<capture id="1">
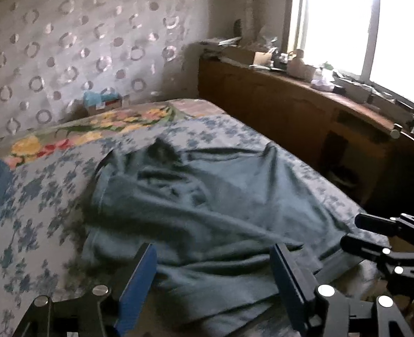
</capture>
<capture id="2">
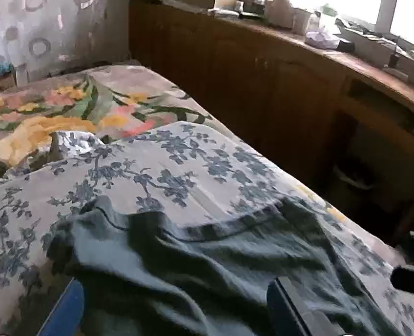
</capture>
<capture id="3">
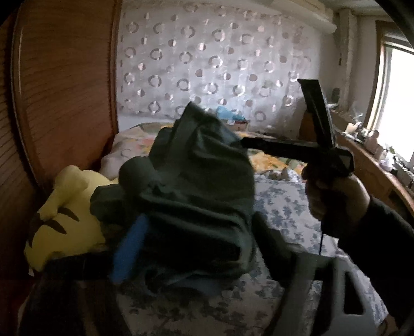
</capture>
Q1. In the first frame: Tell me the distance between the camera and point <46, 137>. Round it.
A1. about 38 inches

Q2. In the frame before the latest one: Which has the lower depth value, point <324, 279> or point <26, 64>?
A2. point <324, 279>

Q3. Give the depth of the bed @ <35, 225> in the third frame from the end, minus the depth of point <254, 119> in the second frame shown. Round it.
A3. -52 inches

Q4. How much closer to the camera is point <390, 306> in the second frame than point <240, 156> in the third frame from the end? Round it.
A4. 6 inches

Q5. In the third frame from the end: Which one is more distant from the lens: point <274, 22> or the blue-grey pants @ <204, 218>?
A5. point <274, 22>

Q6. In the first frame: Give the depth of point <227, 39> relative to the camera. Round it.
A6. about 76 inches

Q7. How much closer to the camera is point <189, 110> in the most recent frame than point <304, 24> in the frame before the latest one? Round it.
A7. 46 inches

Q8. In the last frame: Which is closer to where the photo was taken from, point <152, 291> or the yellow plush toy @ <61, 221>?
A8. point <152, 291>

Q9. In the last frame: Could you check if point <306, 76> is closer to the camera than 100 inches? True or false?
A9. true

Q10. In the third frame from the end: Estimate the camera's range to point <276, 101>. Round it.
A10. about 61 inches

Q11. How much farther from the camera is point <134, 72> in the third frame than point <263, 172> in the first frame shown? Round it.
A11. 47 inches

